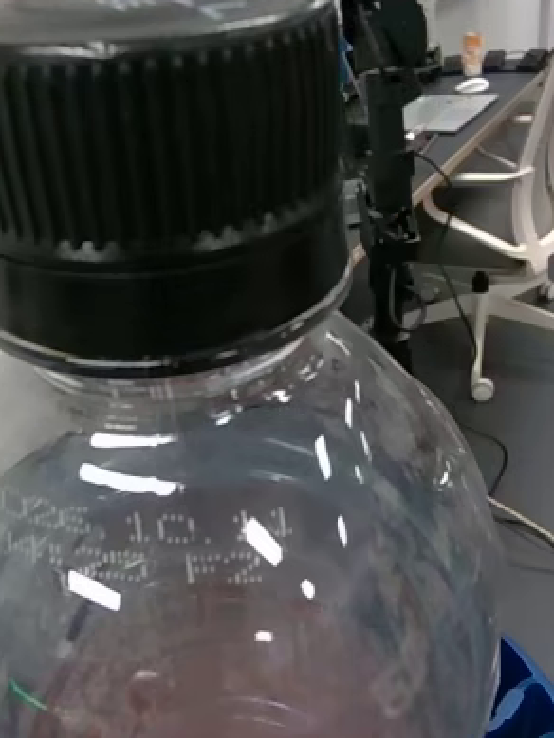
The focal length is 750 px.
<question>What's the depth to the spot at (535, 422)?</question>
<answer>~2.09 m.</answer>
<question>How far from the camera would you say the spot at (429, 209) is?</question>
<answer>~2.09 m.</answer>
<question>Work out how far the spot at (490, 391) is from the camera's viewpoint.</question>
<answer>~2.20 m.</answer>
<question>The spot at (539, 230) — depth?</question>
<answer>~2.13 m.</answer>
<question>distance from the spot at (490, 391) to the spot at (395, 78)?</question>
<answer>~1.71 m.</answer>
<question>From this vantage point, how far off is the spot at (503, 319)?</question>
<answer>~2.57 m.</answer>
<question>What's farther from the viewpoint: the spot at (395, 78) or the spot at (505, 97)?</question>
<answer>The spot at (505, 97).</answer>
